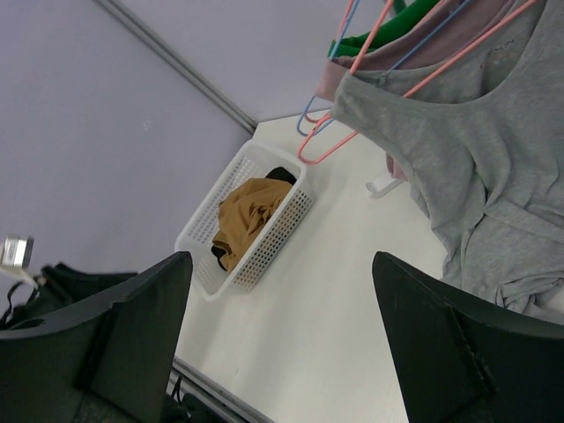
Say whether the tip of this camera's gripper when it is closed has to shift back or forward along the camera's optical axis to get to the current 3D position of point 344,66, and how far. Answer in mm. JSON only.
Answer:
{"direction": "forward", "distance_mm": 222}

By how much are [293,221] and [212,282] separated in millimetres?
229

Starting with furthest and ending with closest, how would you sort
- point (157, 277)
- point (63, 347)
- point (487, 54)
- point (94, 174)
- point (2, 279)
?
point (94, 174) > point (2, 279) > point (487, 54) > point (157, 277) > point (63, 347)

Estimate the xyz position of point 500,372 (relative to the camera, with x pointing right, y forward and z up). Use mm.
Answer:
(40, 63, -29)

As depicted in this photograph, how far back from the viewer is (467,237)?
49.0 centimetres

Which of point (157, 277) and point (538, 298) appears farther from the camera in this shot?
point (538, 298)

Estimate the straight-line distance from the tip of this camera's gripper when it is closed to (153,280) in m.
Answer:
0.056

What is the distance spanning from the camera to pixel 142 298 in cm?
10.0

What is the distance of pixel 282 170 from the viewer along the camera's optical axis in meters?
0.798

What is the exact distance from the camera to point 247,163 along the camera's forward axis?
35.00 inches

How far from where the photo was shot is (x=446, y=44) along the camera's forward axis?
38.0 centimetres

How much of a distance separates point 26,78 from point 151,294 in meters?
0.806

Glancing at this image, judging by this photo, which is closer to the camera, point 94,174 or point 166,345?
point 166,345

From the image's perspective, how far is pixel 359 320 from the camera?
23.15 inches

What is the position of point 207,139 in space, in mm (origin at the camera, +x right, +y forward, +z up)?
(-227, 1005, 220)

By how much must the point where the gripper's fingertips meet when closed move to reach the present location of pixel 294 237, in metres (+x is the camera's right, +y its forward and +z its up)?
(0.022, 0.623, -0.030)

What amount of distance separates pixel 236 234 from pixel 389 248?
0.316 meters

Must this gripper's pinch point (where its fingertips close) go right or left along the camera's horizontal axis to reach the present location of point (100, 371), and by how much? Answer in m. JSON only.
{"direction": "left", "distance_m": 0.040}

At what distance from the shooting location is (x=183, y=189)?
0.960 metres

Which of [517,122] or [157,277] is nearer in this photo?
[157,277]

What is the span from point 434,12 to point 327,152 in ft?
1.538

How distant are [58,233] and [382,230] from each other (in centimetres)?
68.1

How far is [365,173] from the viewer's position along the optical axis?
726 millimetres

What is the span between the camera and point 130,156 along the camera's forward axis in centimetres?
84.7

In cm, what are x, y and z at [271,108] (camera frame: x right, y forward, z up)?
(-3.9, 99.2, 30.6)

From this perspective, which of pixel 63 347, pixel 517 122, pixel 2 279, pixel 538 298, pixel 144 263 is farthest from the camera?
pixel 144 263

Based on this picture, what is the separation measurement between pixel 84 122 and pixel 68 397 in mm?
844
